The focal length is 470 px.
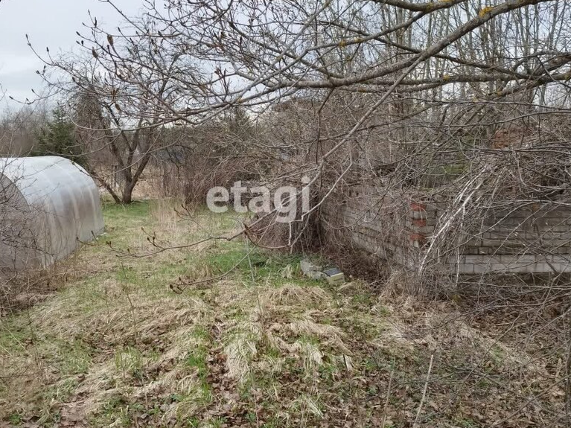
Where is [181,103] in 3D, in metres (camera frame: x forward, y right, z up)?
(2.75, -0.62, 0.66)

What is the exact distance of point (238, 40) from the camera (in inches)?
117

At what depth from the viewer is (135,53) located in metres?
2.68

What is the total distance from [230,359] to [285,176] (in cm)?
243

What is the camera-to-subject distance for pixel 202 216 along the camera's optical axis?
12587mm

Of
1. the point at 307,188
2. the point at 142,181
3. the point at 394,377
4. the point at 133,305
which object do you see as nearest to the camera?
the point at 307,188

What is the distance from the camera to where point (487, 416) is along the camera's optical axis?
392 cm

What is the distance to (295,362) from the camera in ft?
15.0

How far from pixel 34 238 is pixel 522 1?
6.39 metres

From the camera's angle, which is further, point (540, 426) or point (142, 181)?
point (142, 181)

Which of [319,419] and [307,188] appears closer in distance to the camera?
[307,188]

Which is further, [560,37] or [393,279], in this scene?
[393,279]

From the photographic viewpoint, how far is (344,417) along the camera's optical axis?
3858mm

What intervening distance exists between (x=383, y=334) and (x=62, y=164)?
8170 mm

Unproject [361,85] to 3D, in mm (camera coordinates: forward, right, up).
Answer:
(3654, 588, 1006)

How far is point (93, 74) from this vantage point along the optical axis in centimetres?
278

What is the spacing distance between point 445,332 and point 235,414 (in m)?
2.46

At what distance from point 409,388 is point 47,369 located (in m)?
3.37

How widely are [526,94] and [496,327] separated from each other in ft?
9.71

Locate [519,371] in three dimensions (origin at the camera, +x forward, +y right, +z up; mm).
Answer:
(3976, 1901, -1278)

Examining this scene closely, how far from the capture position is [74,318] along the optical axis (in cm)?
562

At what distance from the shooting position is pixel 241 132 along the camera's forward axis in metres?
7.01

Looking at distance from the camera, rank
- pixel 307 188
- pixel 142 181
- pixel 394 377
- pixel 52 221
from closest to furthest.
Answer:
1. pixel 307 188
2. pixel 394 377
3. pixel 52 221
4. pixel 142 181
